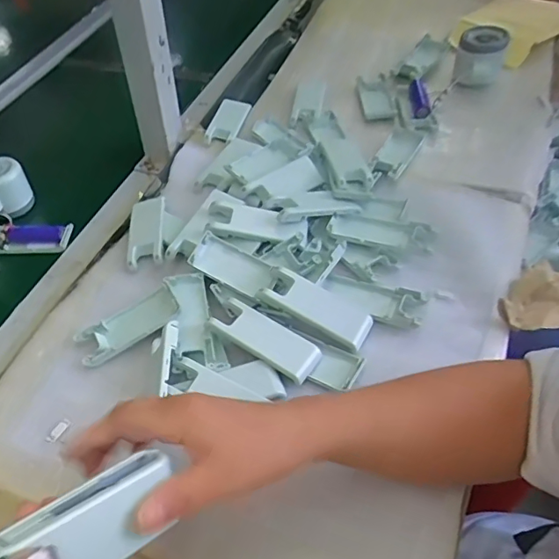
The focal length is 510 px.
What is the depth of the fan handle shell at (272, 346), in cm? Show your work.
Edge pixels: (211, 317), (307, 378)
Physical span ≈ 10.1 cm
Apparent span = √((307 − 211)² + (378 − 317)²) = 114 px
Depth = focal length × physical span / apparent span = 510 × 10.1 / 114 = 45.2 cm
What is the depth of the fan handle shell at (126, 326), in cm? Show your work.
Edge pixels: (82, 360), (177, 306)
Physical span ≈ 10.3 cm
Apparent span = √((177 − 82)² + (360 − 306)²) = 109 px
Depth = focal length × physical span / apparent span = 510 × 10.3 / 109 = 48.2 cm
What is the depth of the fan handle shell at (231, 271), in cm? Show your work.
Edge pixels: (195, 248), (270, 287)
Physical span ≈ 8.1 cm
Apparent span = √((270 − 195)² + (287 − 248)²) = 85 px
Depth = focal length × physical span / apparent span = 510 × 8.1 / 85 = 48.6 cm
